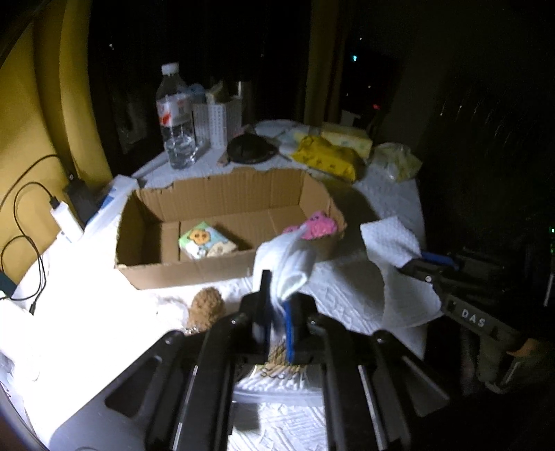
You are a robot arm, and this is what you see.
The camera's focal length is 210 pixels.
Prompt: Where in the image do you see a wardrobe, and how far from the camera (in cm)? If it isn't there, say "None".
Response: None

